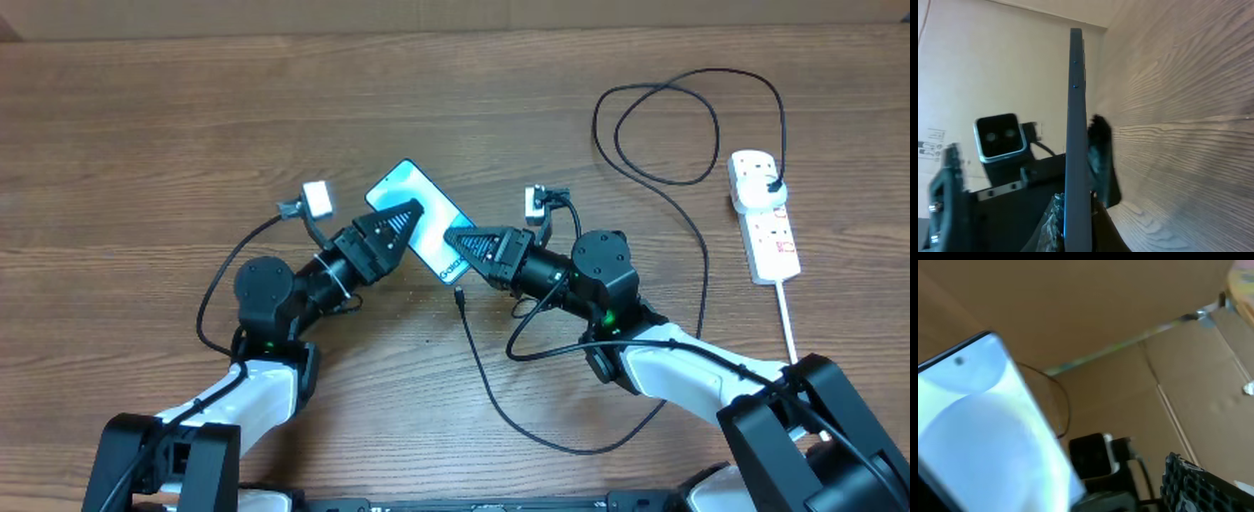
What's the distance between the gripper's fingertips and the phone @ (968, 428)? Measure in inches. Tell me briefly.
Close to 1.5 inches.
